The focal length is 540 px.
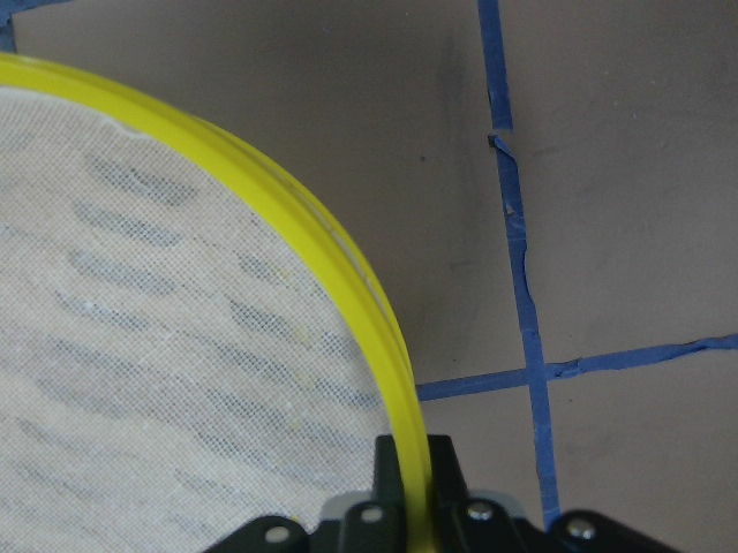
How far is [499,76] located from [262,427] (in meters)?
0.204

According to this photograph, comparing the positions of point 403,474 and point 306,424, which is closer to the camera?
point 403,474

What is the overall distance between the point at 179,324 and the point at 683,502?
301 mm

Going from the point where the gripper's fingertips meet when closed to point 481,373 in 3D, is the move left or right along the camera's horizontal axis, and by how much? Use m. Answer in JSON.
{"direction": "right", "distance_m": 0.048}

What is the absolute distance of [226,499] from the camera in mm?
164

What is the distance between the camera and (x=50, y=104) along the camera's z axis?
0.132 m

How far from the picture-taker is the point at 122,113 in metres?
0.116

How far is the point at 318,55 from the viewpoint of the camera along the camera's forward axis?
265mm

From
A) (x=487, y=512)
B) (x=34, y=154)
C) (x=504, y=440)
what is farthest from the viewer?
(x=504, y=440)

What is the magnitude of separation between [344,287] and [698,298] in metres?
0.245

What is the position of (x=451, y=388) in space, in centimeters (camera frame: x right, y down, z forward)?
(4.4, 6.1, 29.4)

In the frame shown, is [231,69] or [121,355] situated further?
[231,69]

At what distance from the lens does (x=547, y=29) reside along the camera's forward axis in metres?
0.261

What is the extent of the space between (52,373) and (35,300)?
2.3cm

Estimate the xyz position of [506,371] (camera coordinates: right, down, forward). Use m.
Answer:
(0.074, 0.051, 0.292)

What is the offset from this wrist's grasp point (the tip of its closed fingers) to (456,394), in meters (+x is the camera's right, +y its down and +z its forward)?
(0.035, 0.006, 0.134)

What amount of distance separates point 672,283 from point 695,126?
0.081 m

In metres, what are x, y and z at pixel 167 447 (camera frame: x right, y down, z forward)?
(-0.062, 0.052, 0.163)

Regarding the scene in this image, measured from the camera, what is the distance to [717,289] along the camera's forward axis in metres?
0.283

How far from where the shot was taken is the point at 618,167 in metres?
0.273

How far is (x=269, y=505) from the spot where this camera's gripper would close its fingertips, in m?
0.044

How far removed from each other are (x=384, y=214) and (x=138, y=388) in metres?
0.156

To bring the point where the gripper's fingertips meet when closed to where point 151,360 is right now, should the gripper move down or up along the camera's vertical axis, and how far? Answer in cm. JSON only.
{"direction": "up", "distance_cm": 3.4}

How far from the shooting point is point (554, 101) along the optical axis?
0.267 m

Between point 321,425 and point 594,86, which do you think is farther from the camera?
point 594,86

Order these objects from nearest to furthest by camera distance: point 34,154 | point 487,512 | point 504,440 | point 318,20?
point 487,512, point 34,154, point 318,20, point 504,440

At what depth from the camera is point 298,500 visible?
161mm
